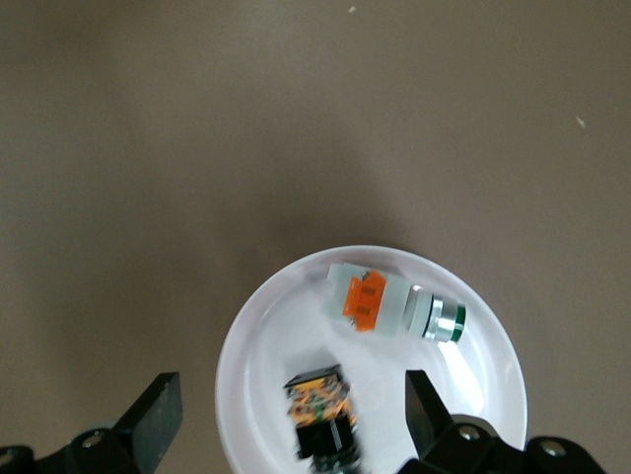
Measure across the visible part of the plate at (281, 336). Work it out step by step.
True span ≈ 18.1 cm
Opposite edges: (219, 359), (517, 359)
Span in pixels = 517 - 219 = 298 px
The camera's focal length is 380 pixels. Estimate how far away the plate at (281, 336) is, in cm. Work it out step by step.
Depth = focal length × true span / span in pixels = 380 × 18.1 / 298 = 23.1 cm
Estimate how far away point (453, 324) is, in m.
0.212
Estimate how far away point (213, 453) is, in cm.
25.9
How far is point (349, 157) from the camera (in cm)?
25.8
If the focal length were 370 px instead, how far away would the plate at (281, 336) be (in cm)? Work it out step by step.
Depth = focal length × true span / span in pixels = 370 × 18.1 / 298 = 22.5 cm
